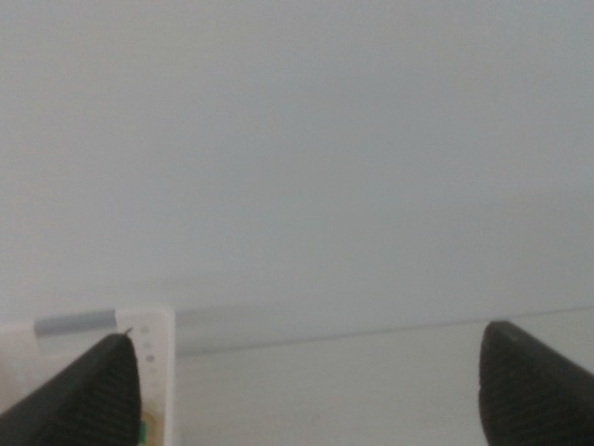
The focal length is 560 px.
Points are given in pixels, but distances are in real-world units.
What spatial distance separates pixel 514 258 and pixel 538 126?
169mm

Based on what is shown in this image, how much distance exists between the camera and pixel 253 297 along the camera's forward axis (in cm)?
65.6

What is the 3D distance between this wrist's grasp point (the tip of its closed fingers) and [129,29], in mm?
434

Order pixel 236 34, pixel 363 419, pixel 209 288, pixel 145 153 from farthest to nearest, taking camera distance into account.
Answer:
pixel 209 288 > pixel 363 419 > pixel 145 153 > pixel 236 34

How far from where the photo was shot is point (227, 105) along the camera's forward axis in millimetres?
527

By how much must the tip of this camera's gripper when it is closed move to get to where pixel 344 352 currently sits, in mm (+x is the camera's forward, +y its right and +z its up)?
(557, 54, -125)

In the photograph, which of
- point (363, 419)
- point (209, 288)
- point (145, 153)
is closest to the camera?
point (145, 153)

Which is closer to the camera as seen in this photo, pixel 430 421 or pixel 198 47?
pixel 198 47

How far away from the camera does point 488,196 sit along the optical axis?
621 millimetres

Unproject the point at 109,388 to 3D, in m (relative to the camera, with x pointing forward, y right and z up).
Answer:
(0.100, -0.033, -0.029)

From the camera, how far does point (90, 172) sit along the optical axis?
54.6cm

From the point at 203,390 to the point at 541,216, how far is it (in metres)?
0.431

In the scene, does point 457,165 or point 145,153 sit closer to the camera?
point 145,153

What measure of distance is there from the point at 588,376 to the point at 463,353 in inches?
23.95

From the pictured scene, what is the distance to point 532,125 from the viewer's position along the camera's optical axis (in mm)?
579

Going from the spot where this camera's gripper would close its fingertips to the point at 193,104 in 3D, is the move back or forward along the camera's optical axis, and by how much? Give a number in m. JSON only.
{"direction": "forward", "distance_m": 0.403}

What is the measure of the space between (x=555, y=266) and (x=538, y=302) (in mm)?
57

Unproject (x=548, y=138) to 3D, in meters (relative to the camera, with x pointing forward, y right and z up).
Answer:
(0.589, 0.262, 0.088)

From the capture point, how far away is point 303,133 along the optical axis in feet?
1.812

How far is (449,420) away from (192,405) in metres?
0.274

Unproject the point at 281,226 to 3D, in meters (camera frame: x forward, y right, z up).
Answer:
(0.608, -0.017, -0.003)

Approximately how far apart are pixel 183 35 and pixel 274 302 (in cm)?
32.1

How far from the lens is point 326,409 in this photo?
60.2 cm

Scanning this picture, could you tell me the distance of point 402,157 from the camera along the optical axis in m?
0.581

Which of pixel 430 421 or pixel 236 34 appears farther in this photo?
pixel 430 421

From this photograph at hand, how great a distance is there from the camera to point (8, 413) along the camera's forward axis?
0.086m

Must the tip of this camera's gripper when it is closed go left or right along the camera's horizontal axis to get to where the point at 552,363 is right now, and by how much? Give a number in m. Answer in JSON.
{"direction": "right", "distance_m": 0.040}
